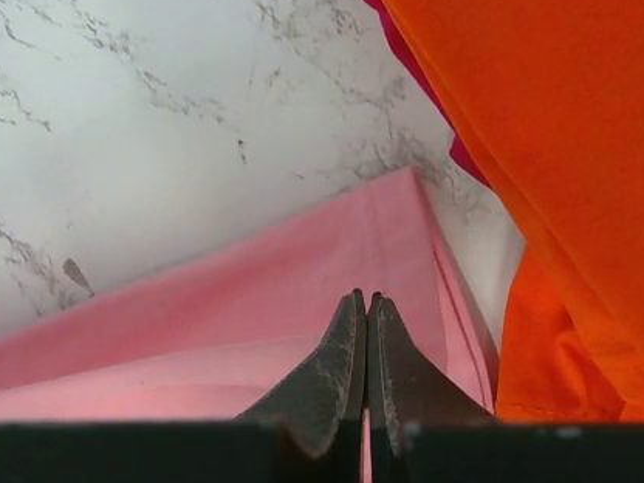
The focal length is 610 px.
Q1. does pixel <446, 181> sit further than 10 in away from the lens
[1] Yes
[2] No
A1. 2

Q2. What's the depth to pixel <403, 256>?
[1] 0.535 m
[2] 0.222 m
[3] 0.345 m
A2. 2

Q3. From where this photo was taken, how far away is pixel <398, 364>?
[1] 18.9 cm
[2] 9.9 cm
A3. 2

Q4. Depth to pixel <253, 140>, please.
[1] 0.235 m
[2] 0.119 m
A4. 1

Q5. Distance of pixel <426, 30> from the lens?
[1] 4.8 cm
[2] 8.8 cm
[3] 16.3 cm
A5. 3

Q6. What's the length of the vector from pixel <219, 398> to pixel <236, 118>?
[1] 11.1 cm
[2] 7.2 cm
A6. 1

